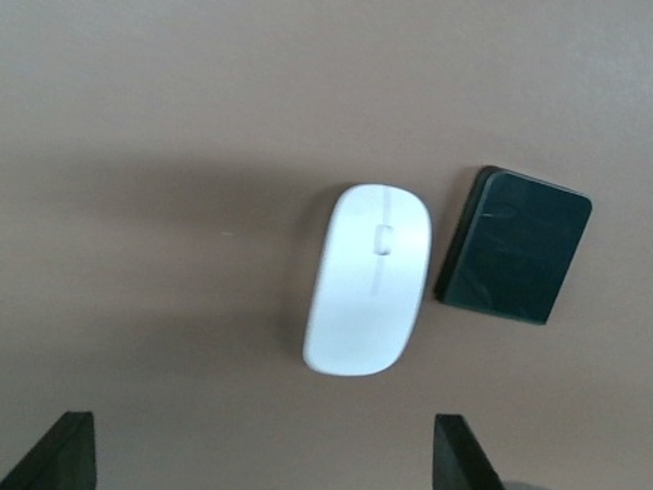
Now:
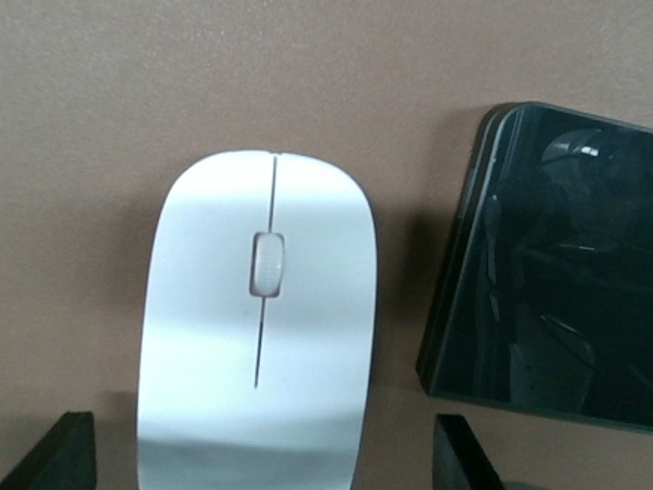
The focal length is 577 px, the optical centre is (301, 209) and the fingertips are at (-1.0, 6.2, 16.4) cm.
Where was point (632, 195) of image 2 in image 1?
[542, 215]
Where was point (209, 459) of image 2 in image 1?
[343, 328]
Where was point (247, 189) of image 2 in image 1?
[374, 203]
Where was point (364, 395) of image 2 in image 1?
[417, 301]
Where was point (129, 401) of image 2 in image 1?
[299, 299]
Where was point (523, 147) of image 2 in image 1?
[497, 190]
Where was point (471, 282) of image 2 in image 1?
[468, 252]
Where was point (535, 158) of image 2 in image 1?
[502, 196]
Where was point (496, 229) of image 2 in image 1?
[481, 228]
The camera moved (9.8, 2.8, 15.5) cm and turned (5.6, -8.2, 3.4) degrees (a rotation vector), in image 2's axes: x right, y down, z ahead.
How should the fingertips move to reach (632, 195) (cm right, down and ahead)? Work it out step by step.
In image 1: (542, 215)
Lens distortion: small
Corrected for the turn = (542, 215) rotated by (-5.6, 8.2, -3.4) degrees = (649, 256)
Parallax in y = 256 - 195 = 61 px
Pixels from centre = 256 - 209 = 47 px
Depth = (focal length * move down - pixels from centre * move ahead) / parallax = (577 * 2.8 - 47 * 15.5) / 61 = (1615.6 - 728.5) / 61 = 887.1 / 61 = 14.5 cm
Right of the camera = (x - centre x) * depth / focal length = (632 - 301) * 14.5 / 577 = 8.3 cm
Down from the camera = (y - centre y) * depth / focal length = (195 - 209) * 14.5 / 577 = -0.4 cm
Offset = (right, down, depth) - fingertips = (8.3, -0.4, 14.5) - (-1.0, 6.2, 16.4) = (9.3, -6.6, -1.9) cm
Is that point where the fingertips would close? no
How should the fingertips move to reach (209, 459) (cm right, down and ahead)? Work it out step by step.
In image 1: (343, 328)
Lens distortion: small
Corrected for the turn = (343, 328) rotated by (-5.6, 8.2, -3.4) degrees = (439, 386)
Parallax in x = 439 - 209 = 230 px
Pixels from centre = 439 - 301 = 138 px
Depth = (focal length * move right - pixels from centre * move ahead) / parallax = (577 * 9.8 - 138 * 15.5) / 230 = (5654.6 - 2139) / 230 = 3515.6 / 230 = 15.3 cm
Right of the camera = (x - centre x) * depth / focal length = (209 - 301) * 15.3 / 577 = -2.4 cm
Down from the camera = (y - centre y) * depth / focal length = (459 - 209) * 15.3 / 577 = 6.6 cm
Offset = (right, down, depth) - fingertips = (-2.4, 6.6, 15.3) - (-1.0, 6.2, 16.4) = (-1.4, 0.4, -1.1) cm
Is that point where the fingertips would close? yes
